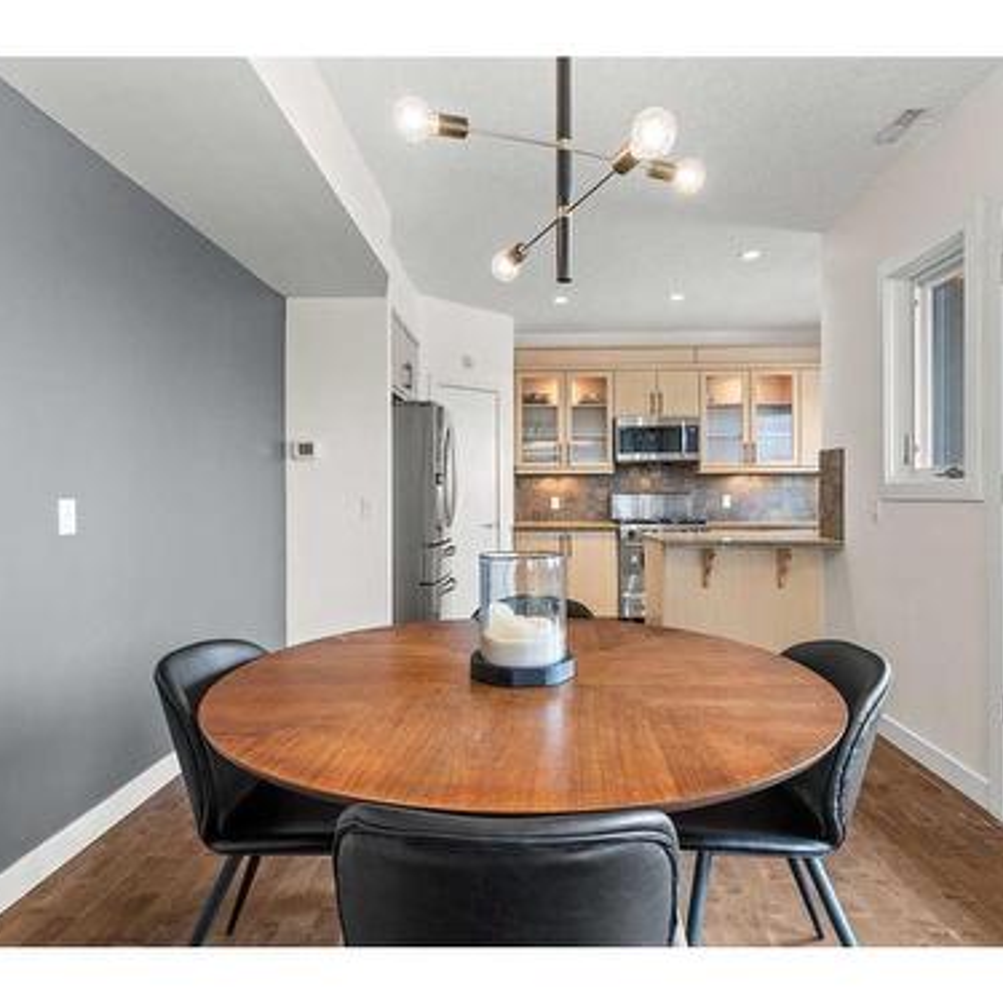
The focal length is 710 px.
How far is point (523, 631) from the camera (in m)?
1.40
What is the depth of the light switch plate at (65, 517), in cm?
207.7
